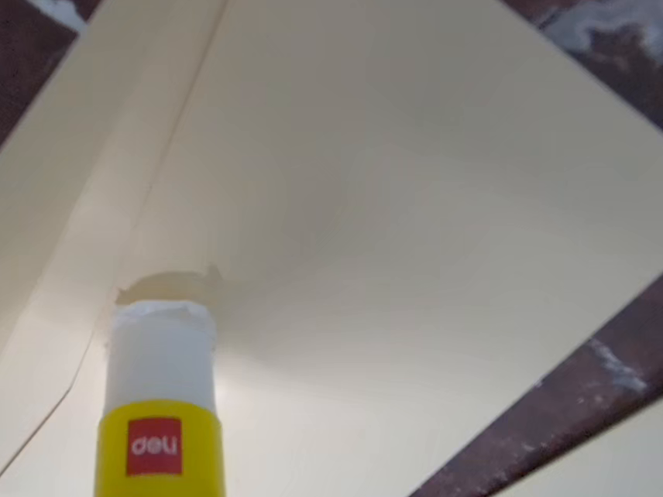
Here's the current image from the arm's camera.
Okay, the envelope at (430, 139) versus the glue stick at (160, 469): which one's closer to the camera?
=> the glue stick
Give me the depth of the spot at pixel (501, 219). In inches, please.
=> 4.9 in
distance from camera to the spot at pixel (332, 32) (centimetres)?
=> 10.1 cm
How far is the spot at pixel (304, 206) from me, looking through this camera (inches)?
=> 4.4 in
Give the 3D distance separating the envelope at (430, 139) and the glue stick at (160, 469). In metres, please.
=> 0.076 m
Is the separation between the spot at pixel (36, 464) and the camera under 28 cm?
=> yes
